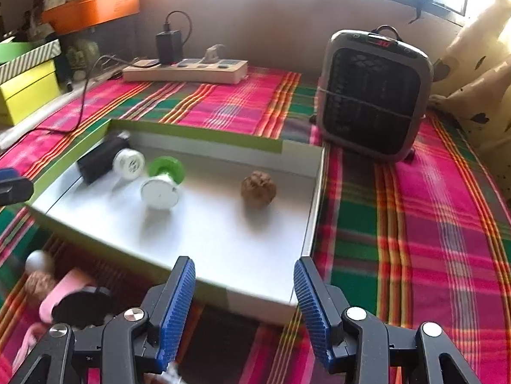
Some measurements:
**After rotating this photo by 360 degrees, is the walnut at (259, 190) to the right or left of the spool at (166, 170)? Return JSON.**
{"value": "right"}

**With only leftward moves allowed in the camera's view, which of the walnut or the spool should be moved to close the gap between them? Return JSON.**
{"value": "the walnut"}

